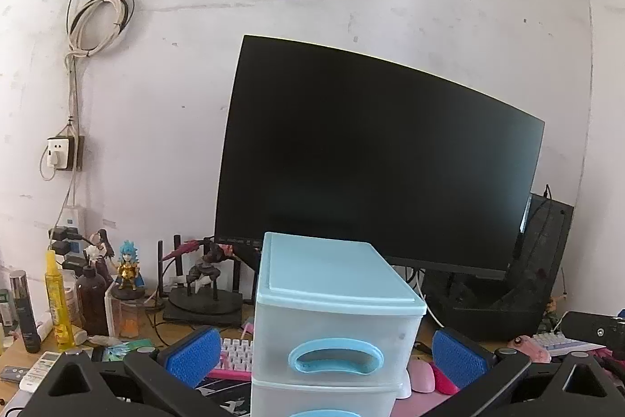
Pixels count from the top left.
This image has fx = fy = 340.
The maximum extent of the brighter blue handle seen at 329,354 is roughly nine centimetres.
A string stretched from the brighter blue handle seen at 329,354 to the dark monitor seen at 347,146 would measure thirty-four centimetres.
The camera is separated from the brighter blue handle seen at 329,354 by thirty-one centimetres.
